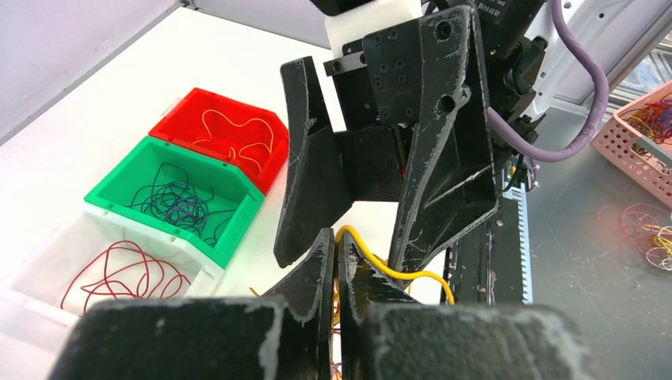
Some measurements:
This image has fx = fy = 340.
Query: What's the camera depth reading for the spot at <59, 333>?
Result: approx. 38.7 cm
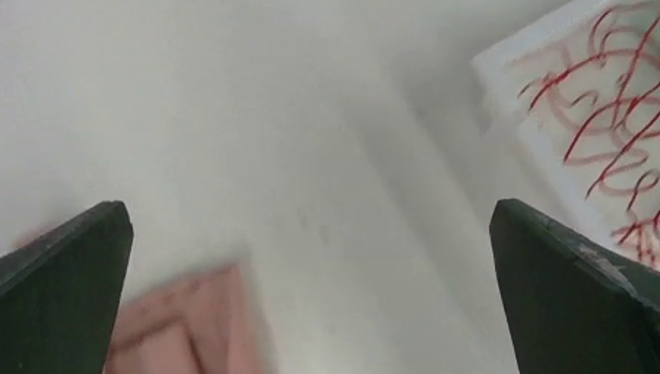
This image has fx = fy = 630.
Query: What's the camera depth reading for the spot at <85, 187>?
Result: approx. 39.1 cm
